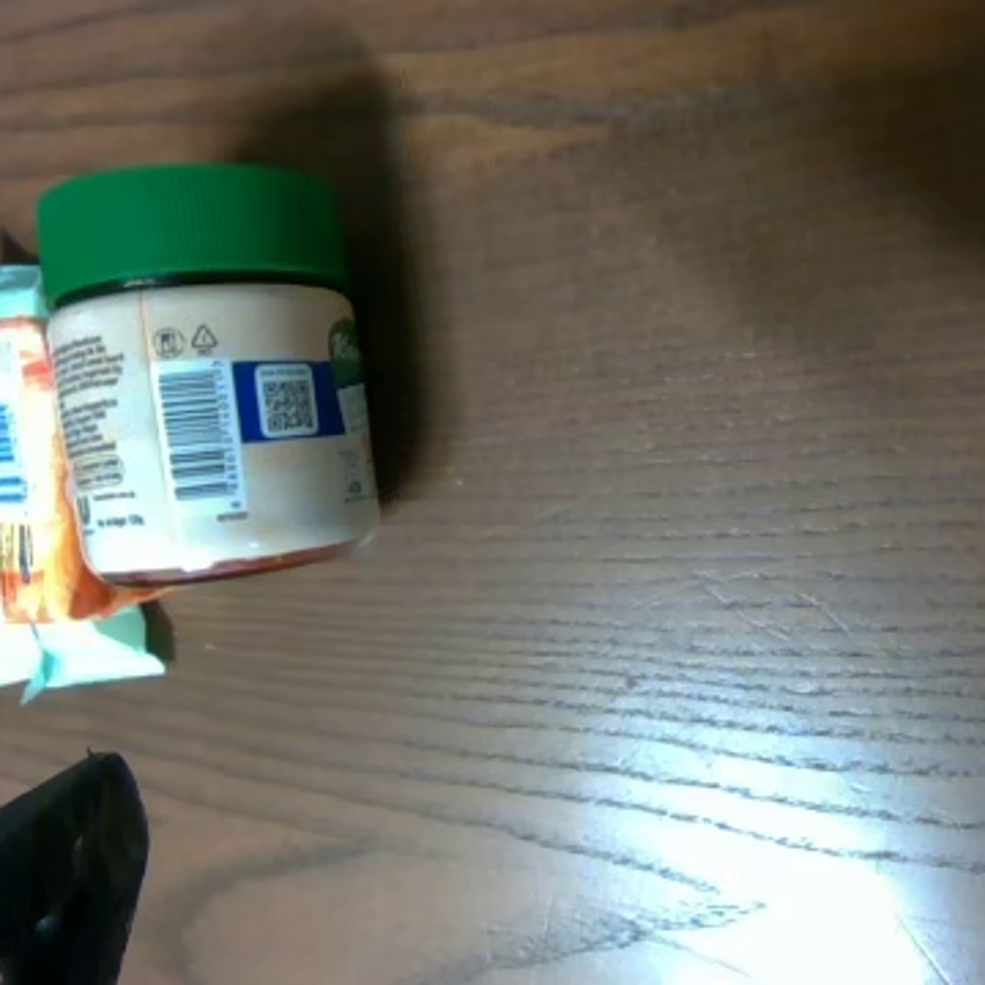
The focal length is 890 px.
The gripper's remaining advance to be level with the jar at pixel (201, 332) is 10 centimetres.
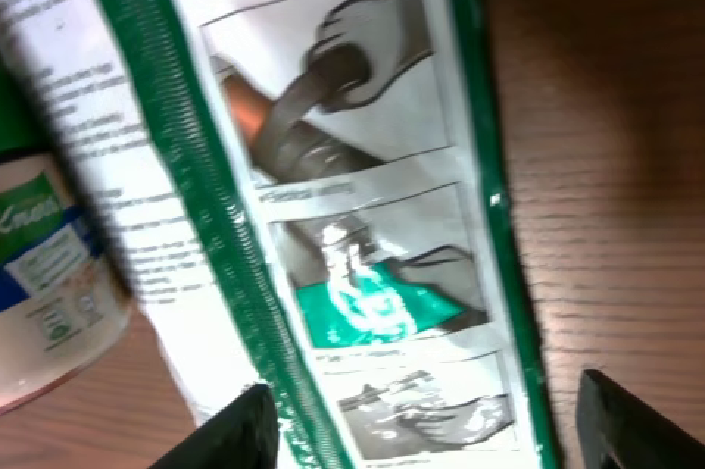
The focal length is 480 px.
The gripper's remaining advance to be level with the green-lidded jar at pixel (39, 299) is 3 centimetres.
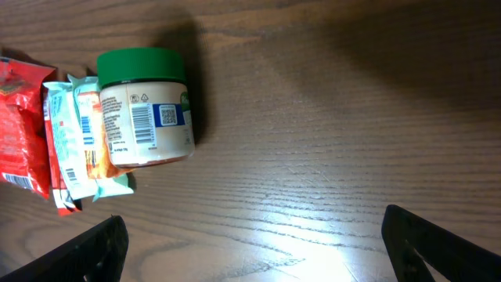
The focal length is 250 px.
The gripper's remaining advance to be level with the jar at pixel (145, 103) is 10 centimetres.
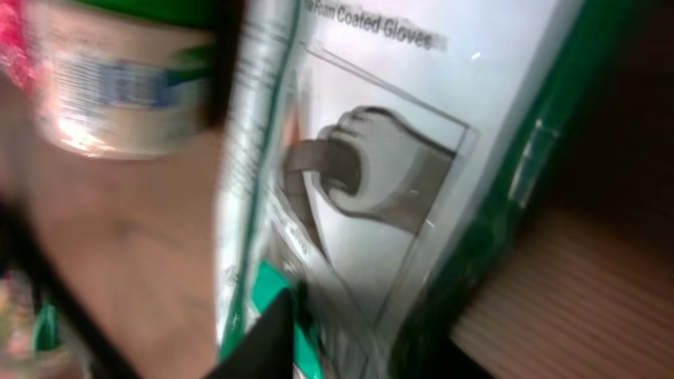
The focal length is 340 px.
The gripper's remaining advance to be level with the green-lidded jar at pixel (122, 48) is 7 centimetres.
